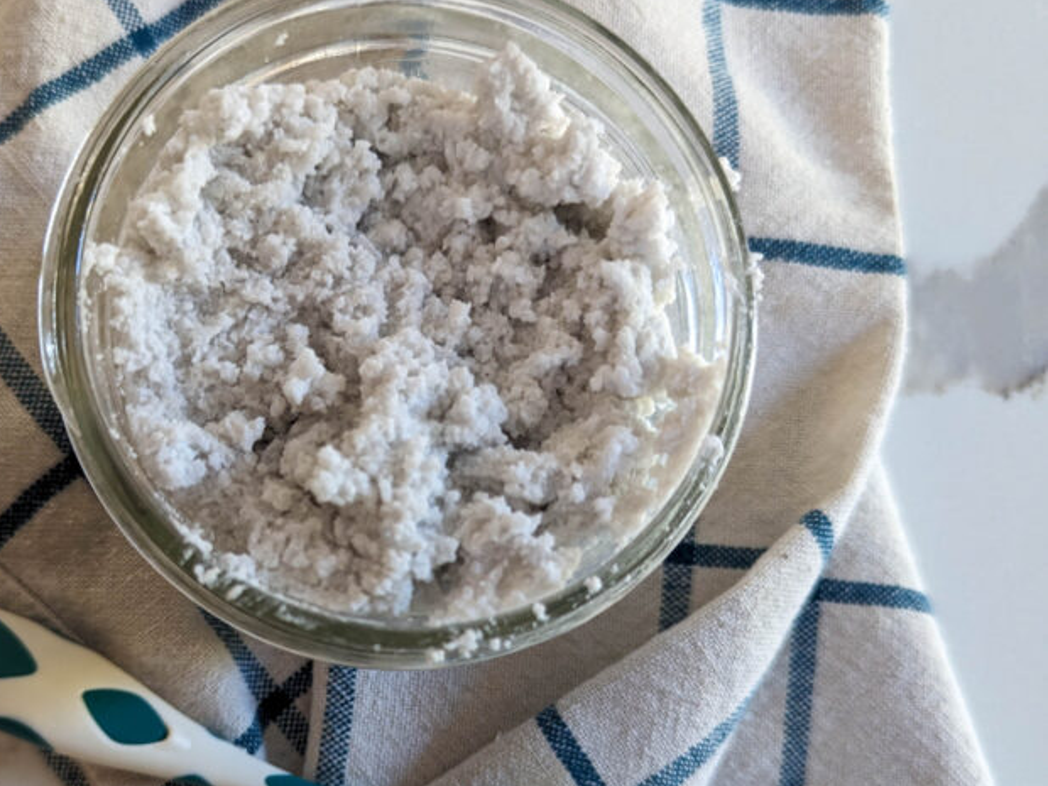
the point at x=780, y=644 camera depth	29.0 cm
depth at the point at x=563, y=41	27.4 cm
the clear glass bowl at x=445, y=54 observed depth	27.8 cm
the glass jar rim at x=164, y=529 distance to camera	25.5 cm
